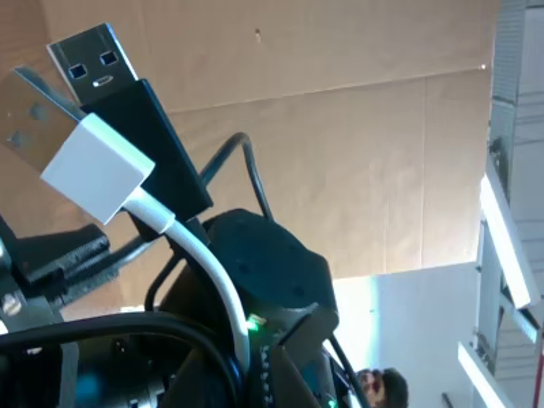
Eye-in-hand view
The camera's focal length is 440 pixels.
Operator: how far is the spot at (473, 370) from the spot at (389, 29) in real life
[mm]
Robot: 3474
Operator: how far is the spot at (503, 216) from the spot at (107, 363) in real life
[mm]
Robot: 3282
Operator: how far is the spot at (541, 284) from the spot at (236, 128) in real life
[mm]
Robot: 3261
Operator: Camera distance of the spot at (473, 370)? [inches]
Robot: 139.5
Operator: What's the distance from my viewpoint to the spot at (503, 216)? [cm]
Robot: 305.1
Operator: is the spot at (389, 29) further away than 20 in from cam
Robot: yes
